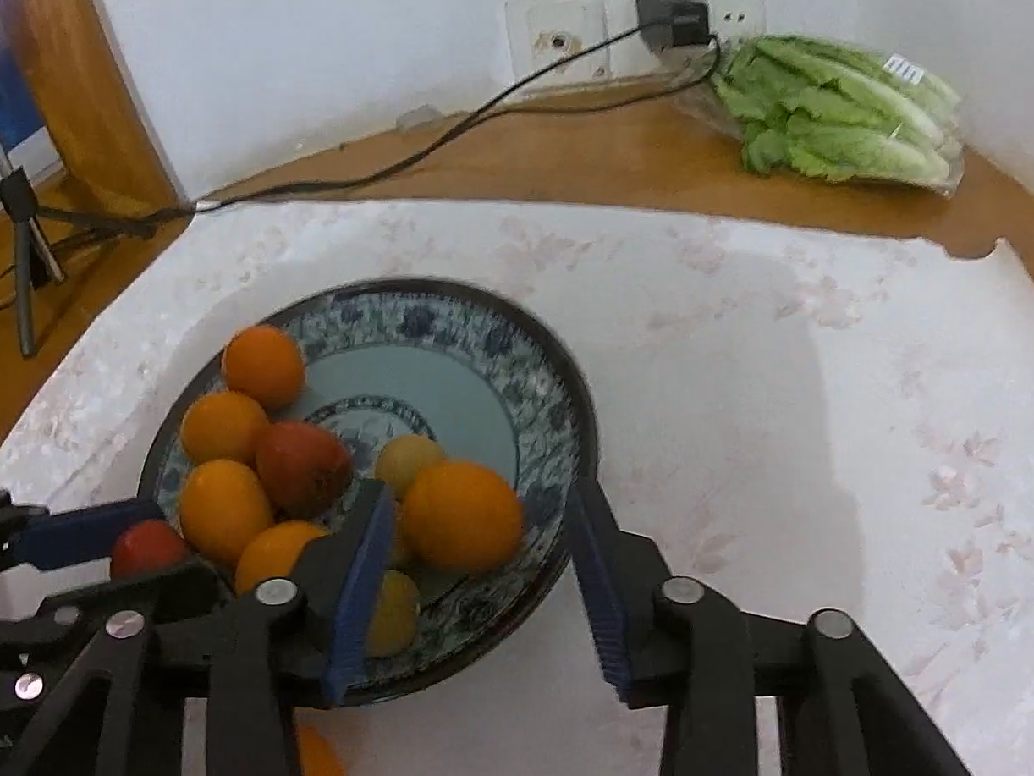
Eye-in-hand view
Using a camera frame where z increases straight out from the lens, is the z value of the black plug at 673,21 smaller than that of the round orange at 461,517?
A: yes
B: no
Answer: B
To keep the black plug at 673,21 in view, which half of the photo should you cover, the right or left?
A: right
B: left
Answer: B
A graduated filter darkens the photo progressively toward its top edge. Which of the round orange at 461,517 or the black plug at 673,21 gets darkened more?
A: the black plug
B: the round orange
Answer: A
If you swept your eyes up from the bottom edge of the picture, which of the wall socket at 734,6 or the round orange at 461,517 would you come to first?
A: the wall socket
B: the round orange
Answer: B
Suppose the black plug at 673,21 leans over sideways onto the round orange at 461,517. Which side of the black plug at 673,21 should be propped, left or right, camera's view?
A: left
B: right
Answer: A
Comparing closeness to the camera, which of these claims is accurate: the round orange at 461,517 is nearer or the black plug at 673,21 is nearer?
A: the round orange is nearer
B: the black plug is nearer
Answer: A
